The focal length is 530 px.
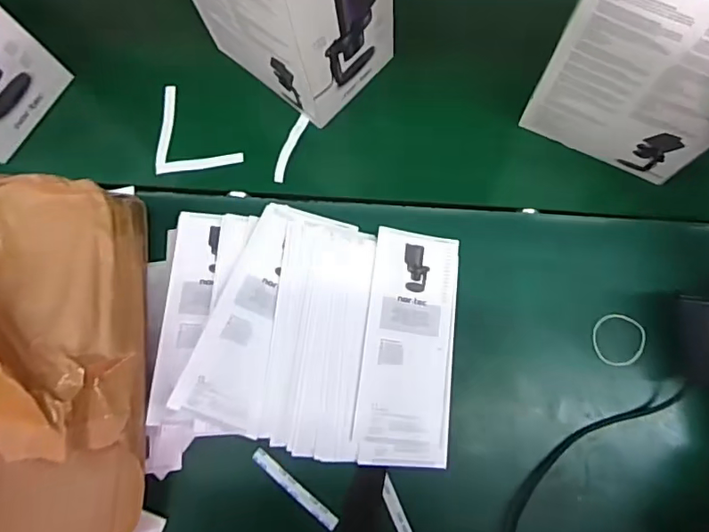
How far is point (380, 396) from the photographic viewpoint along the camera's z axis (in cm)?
44.8

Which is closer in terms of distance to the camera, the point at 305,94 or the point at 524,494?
the point at 524,494

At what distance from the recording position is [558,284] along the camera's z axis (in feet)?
1.561

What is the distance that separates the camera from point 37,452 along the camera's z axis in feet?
1.291

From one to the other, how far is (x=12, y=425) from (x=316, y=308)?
0.224 metres

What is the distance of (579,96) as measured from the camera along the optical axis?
16.68 inches

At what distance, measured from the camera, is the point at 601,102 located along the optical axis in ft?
1.357

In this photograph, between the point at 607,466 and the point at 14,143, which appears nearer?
the point at 607,466

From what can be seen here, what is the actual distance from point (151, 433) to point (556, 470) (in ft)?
1.112

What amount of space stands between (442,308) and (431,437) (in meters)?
0.108

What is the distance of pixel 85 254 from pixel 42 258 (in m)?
0.032

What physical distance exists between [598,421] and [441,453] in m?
0.136

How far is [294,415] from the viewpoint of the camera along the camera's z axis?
0.443 metres

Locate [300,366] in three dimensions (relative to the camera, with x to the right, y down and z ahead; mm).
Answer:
(-43, 83, 453)

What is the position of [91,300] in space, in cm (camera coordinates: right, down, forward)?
(-19.5, 2.5, 41.7)

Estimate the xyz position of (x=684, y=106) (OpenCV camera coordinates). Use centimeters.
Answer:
(24.9, -12.0, 37.2)

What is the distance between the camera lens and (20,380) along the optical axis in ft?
1.274

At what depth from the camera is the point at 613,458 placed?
44.0 centimetres

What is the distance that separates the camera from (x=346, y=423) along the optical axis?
0.441 m

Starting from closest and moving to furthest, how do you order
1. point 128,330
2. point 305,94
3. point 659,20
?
point 659,20
point 128,330
point 305,94

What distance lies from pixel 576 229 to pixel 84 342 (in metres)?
0.426

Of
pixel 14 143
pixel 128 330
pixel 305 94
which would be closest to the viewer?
pixel 128 330
